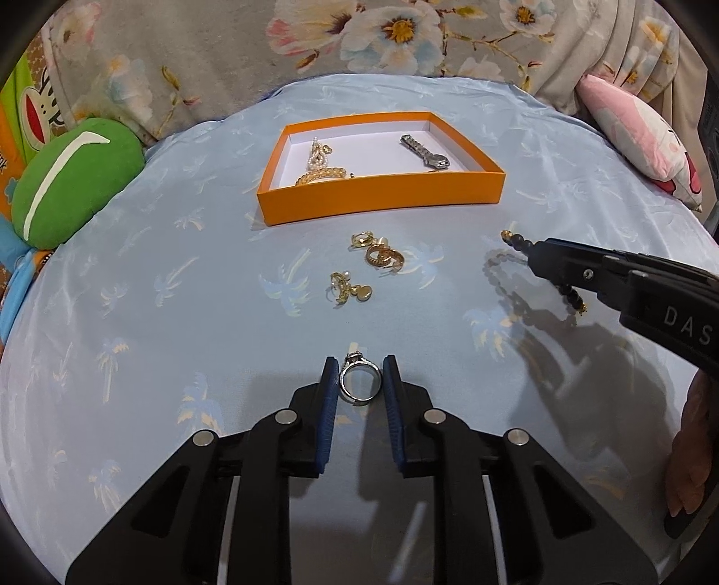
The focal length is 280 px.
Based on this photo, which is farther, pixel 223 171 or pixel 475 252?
pixel 223 171

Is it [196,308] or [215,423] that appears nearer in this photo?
[215,423]

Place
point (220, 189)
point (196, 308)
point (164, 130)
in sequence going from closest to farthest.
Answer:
point (196, 308), point (220, 189), point (164, 130)

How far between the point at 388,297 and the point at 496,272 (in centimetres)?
7.5

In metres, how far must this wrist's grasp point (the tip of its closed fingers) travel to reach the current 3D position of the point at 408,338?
0.030

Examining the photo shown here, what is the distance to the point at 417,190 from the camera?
0.205 meters

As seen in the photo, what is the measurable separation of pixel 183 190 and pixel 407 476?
388 mm

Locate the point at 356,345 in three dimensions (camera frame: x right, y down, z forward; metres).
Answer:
(-0.002, 0.028, 0.141)

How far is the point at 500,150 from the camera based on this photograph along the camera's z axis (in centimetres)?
30.3

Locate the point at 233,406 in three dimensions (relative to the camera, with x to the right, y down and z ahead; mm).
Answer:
(-64, 58, 121)

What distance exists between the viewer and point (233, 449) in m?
0.067

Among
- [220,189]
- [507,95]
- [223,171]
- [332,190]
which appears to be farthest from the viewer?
[507,95]

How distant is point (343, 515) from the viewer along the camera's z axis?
87mm

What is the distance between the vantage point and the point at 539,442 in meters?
0.096

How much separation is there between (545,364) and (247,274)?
0.642ft

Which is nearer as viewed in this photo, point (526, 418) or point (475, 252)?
point (526, 418)

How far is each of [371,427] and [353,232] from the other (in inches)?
5.38

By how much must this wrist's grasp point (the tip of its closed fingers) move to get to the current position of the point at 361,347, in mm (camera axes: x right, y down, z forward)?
(1, -6, 9)

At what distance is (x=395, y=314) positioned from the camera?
0.151 metres

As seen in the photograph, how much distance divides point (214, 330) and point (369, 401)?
10.2cm

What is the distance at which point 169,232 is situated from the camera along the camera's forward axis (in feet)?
0.764

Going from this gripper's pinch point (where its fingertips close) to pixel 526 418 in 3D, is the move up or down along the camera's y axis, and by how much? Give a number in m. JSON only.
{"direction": "down", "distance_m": 0.026}

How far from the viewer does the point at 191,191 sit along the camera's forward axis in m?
0.289

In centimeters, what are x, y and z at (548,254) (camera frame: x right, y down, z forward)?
(9.4, -1.9, 11.4)

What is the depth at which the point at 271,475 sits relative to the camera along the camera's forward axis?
54 mm

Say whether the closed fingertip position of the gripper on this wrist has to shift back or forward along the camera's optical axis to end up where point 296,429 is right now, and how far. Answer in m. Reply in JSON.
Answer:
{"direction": "back", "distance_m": 0.055}

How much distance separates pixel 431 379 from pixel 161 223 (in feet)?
1.018
